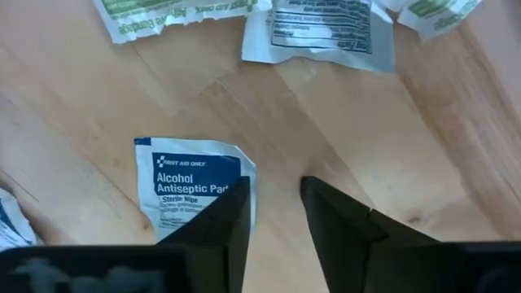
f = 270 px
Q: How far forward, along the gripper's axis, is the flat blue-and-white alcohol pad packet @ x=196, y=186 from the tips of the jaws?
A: 7 mm.
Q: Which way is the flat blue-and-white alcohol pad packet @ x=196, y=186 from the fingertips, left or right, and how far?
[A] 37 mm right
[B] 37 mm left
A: [B]
